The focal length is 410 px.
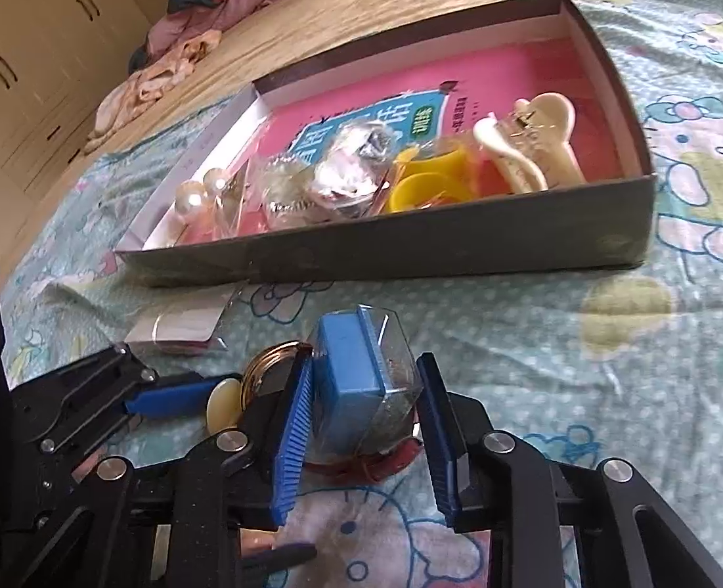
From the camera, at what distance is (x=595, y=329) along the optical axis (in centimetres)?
12.1

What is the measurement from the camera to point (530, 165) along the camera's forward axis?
12.5 centimetres

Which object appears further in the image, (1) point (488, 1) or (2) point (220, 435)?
(1) point (488, 1)

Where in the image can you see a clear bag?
[355,380]

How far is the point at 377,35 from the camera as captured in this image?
28.5cm

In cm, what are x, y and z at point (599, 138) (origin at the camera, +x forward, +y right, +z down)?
(16.0, 11.5, -7.3)

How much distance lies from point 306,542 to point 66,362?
0.264 m

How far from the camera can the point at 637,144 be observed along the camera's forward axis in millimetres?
110

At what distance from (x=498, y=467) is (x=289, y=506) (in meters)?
0.044

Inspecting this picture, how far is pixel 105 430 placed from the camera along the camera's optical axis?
147 millimetres

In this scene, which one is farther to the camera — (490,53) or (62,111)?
(62,111)

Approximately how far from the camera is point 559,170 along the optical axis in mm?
121

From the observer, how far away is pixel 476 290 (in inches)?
5.96

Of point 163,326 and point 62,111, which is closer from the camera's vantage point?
point 163,326

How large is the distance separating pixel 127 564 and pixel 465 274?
0.145m

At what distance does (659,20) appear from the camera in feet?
0.649

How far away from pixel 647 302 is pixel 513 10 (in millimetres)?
244

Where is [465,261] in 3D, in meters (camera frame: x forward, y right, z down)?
(0.147, 0.039, -0.012)
